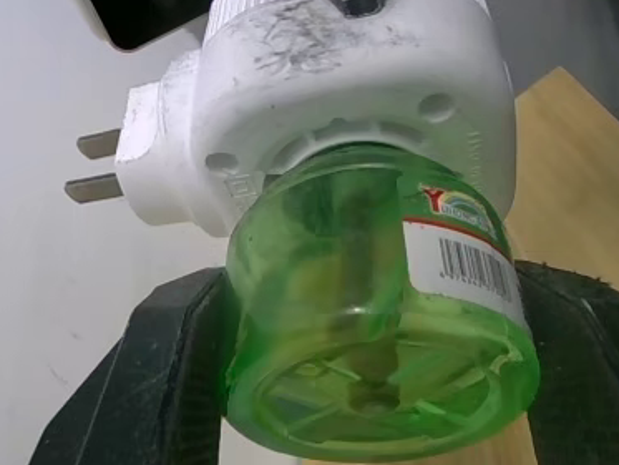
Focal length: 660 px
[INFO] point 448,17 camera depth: 9cm
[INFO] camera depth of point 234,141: 10cm
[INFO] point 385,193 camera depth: 8cm
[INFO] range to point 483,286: 8cm
